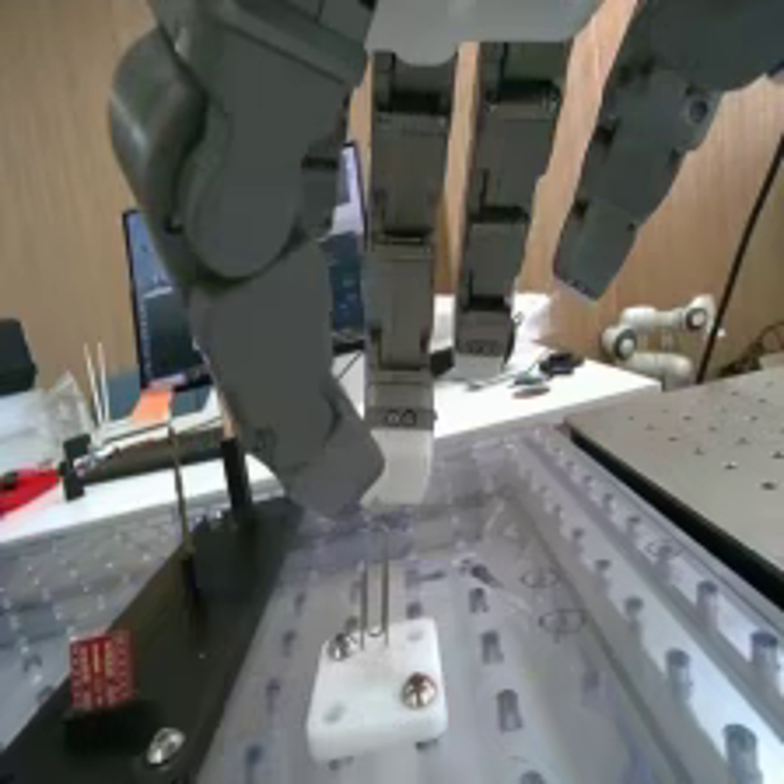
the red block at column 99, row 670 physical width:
0.019m
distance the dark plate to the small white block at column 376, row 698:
0.091m
